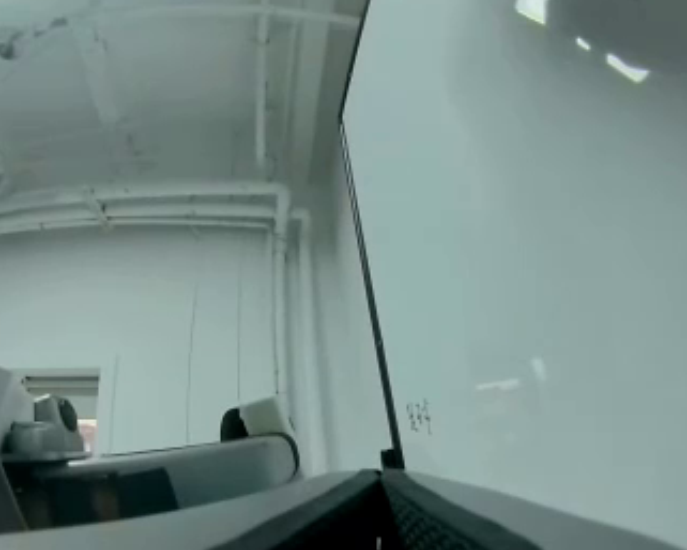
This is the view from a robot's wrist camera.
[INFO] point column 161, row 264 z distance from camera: 221.0 cm
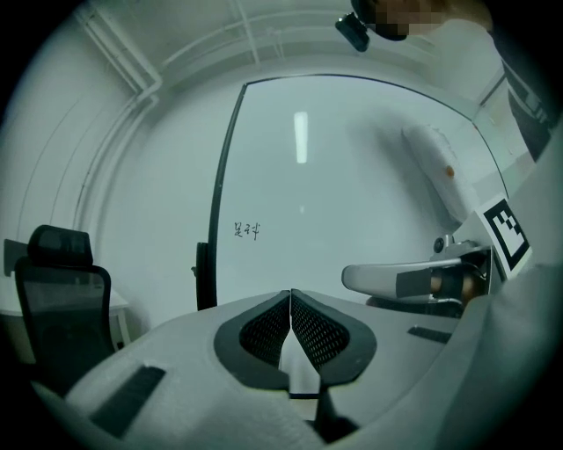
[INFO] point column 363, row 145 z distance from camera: 22.7 cm
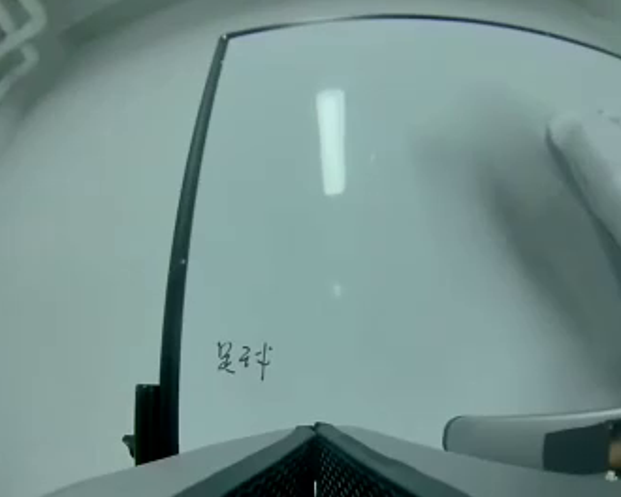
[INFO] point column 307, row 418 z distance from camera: 19.0 cm
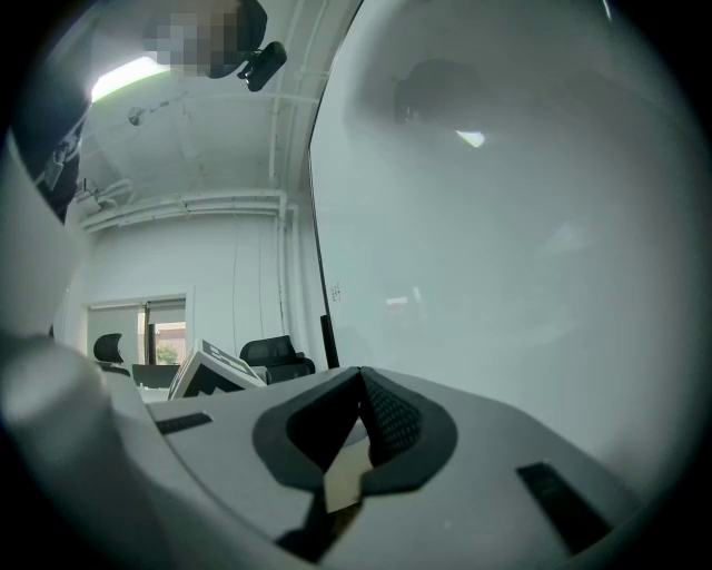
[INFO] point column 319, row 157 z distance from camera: 32.7 cm
